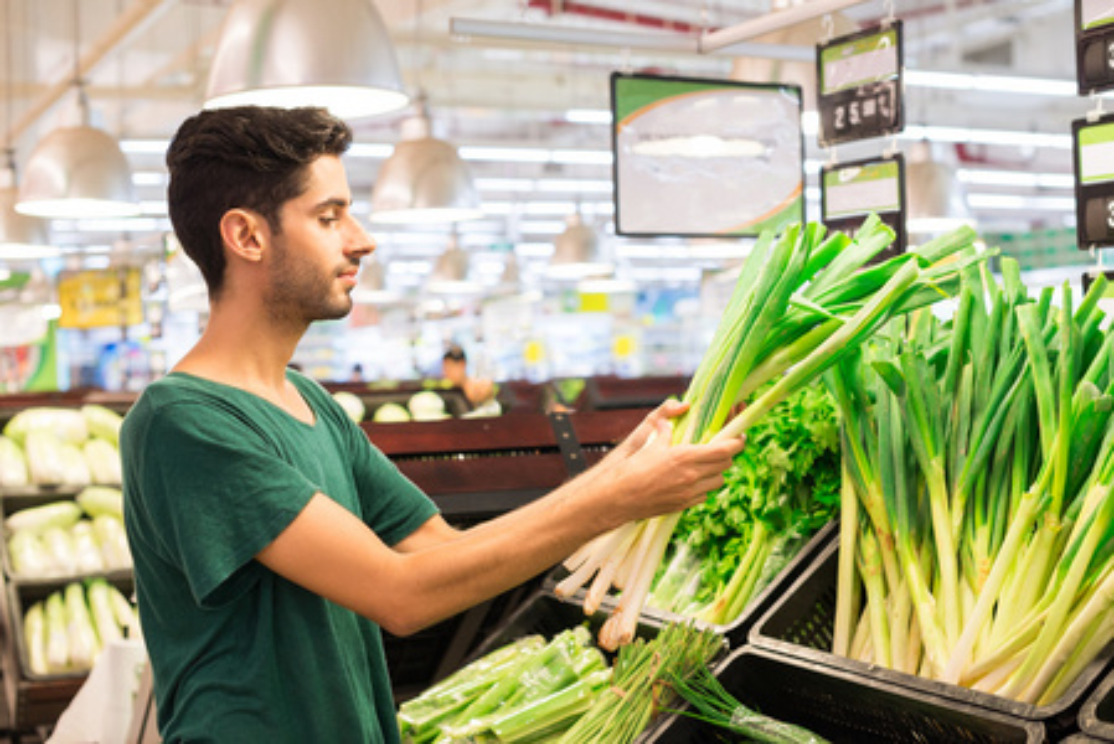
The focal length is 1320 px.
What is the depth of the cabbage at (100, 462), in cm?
544.7
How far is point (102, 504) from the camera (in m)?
5.301
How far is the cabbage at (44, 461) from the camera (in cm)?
524.2
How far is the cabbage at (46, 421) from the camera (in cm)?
554.3
